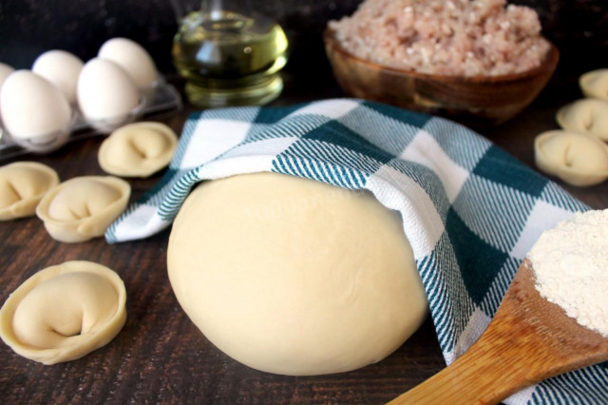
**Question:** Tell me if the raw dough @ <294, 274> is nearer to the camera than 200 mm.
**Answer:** No

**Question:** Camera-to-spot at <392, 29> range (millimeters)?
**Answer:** ~539 mm

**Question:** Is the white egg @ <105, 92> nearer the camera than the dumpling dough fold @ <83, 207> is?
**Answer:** No

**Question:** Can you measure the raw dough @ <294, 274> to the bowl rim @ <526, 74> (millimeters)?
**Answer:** ~253 mm

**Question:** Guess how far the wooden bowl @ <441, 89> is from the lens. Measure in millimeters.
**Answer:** ~523 mm

